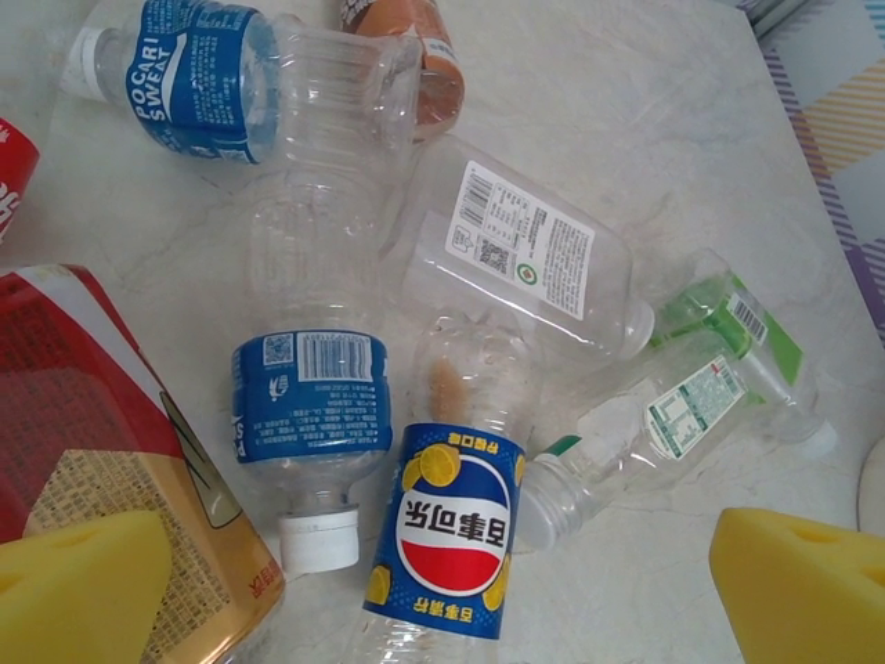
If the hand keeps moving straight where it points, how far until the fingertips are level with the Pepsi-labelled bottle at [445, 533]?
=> Approx. 3.4 inches.
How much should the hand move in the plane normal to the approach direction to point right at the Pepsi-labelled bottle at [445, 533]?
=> 0.1 inches right, 3.5 inches down.
